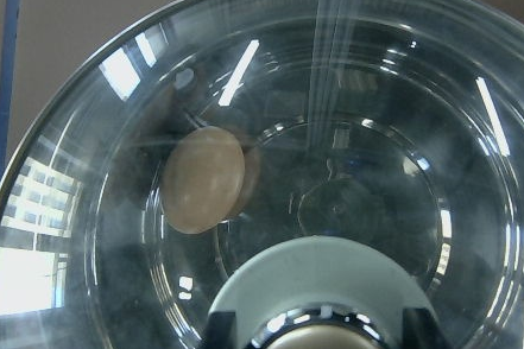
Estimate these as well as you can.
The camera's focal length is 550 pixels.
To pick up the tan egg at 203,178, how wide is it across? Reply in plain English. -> The real width of the tan egg at 203,178 is roughly 0.039 m.
